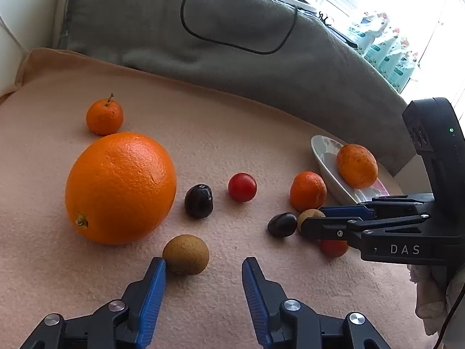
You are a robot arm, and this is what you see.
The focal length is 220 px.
Which of the two, the cherry tomato or the small brown fruit, is further from the camera? The cherry tomato.
Say which is nearer to the lens: the dark plum or the grey-green blanket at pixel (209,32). The dark plum.
please estimate depth for the small mandarin
Use inches. Roughly 7.0 inches.
What's the actual width across the cherry tomato? Use inches. Roughly 1.0 inches.
Set the gripper width for the dark plum: how wide is it? Use inches. Roughly 0.8 inches.
